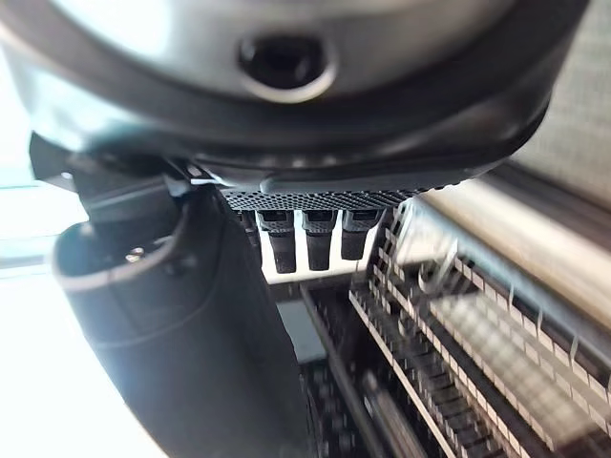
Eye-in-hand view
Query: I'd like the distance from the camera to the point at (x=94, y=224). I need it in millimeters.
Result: 55
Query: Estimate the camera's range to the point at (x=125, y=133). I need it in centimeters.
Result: 5.0
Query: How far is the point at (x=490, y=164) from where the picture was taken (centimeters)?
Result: 6.1
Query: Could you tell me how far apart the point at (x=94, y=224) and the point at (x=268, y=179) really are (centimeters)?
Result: 3.5
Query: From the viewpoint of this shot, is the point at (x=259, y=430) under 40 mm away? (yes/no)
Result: no
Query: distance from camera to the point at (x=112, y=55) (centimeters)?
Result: 4.2
